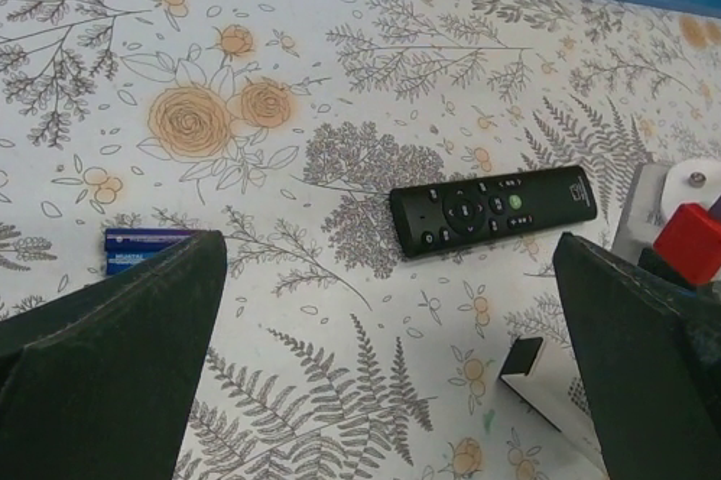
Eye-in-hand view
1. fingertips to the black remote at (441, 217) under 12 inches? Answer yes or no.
Yes
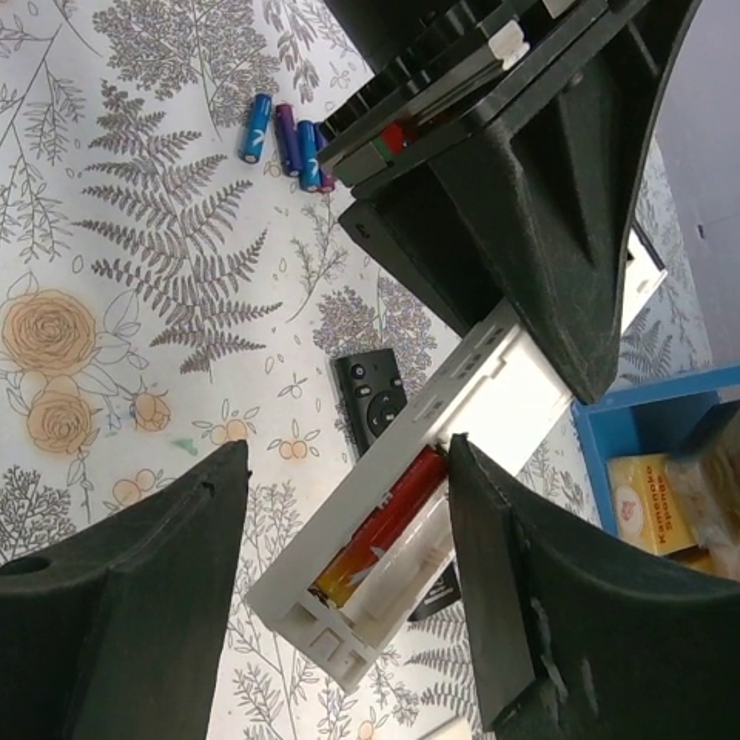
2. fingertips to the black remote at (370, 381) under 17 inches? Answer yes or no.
Yes
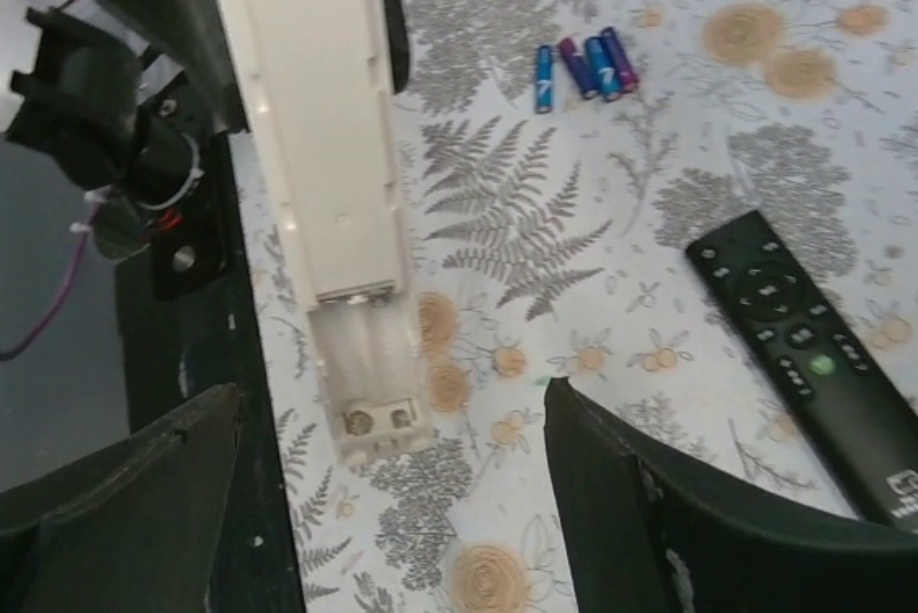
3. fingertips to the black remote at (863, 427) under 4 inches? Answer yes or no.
No
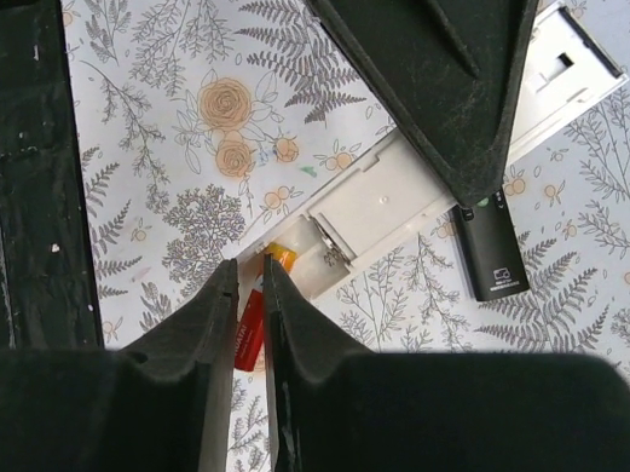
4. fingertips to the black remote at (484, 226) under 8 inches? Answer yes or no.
No
